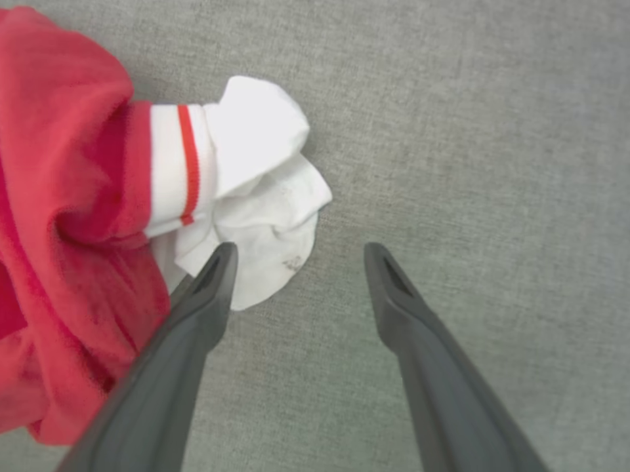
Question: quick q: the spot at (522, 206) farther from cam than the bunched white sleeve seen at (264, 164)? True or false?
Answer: true

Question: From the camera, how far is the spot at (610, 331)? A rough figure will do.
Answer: 14 centimeters

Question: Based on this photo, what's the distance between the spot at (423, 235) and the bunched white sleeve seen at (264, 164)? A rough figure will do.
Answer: 7 centimeters

